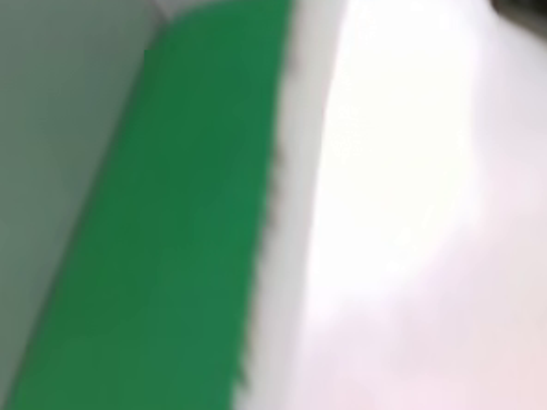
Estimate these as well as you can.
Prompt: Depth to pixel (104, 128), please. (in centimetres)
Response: About 73.0 centimetres from the camera.

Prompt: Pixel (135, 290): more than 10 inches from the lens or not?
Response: Yep.

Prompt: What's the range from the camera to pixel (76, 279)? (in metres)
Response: Roughly 0.629 metres from the viewpoint.

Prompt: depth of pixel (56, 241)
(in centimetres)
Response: I'd say 67.4 centimetres.

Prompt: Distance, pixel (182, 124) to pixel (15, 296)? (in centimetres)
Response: Roughly 13.4 centimetres.

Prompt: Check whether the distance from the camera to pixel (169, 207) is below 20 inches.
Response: Nope.

